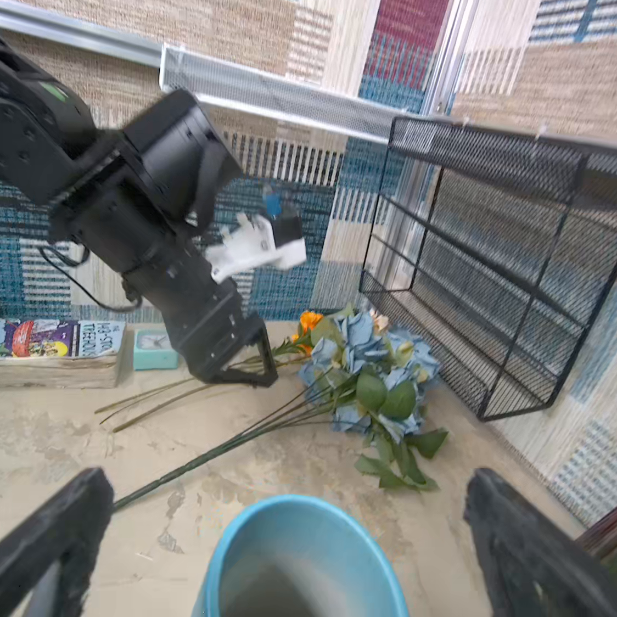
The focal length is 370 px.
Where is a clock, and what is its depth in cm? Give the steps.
Position in the image: (155, 348)
Edges: (156, 328), (156, 369)
Size in the image = 369 - 328 = 41 px
Real size ~ 6.3 cm
Distance from the camera = focal length * real size / size in the image = 370 * 6.3 / 41 = 56.9 cm
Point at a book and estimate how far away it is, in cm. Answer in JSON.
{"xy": [34, 340], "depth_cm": 50.1}
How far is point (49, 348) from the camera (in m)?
0.49
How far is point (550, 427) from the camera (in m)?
0.51
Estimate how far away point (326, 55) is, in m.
0.62
